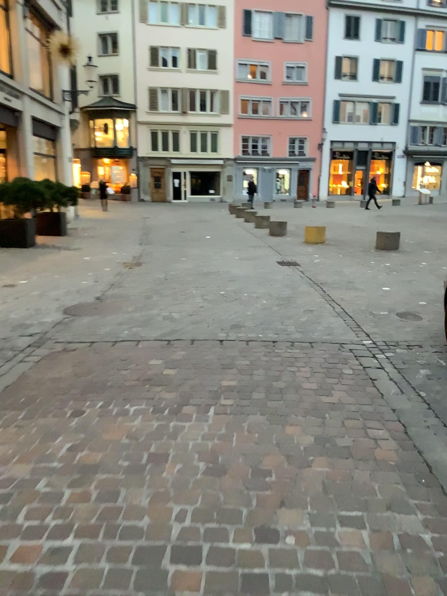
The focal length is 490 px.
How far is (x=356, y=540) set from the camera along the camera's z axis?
1.89 m

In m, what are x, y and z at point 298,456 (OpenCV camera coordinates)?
(0.38, 0.84, 2.50)

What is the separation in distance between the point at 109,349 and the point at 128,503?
224 centimetres

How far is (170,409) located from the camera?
303cm

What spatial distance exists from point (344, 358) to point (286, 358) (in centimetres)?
47

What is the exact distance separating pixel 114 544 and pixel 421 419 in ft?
6.38

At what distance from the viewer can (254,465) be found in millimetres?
2402

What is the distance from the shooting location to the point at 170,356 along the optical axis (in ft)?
13.2

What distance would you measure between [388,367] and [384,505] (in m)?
1.81

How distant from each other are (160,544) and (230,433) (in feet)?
3.07

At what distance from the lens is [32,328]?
481 centimetres

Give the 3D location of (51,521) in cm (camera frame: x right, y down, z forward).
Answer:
(-69, 93, 200)

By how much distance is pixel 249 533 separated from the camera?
1914mm

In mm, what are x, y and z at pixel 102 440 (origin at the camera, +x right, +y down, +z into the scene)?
(-651, 805, 2672)

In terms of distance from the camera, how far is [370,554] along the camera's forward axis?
5.97ft

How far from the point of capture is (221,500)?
2.12m

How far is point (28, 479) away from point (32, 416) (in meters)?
0.76

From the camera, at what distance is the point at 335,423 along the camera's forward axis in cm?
286
